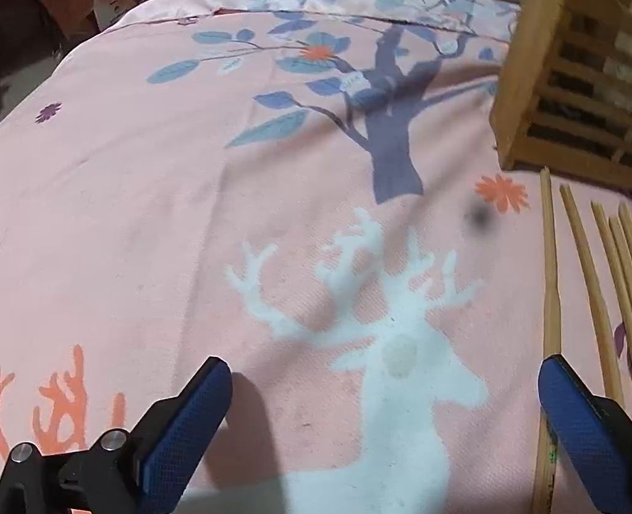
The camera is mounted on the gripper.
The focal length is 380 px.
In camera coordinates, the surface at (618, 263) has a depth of 151 mm.
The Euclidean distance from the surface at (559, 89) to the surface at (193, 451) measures 213 mm.
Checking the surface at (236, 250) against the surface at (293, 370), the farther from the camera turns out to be the surface at (236, 250).
